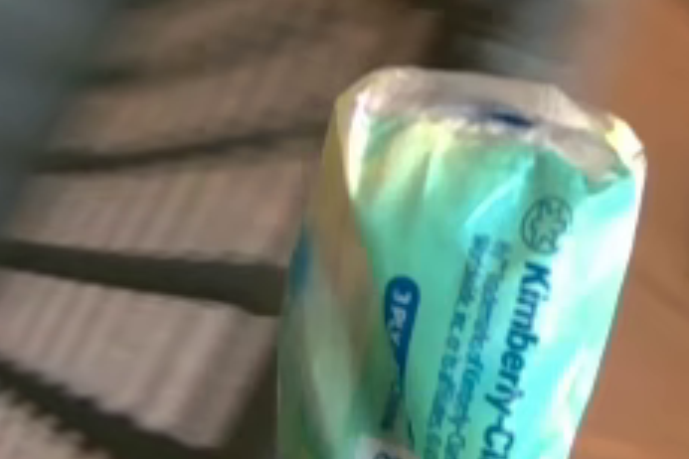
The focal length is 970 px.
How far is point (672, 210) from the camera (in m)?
0.576
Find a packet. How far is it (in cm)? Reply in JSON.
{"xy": [460, 266], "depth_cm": 7.0}
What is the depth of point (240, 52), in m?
0.252
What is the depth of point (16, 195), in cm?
35.1
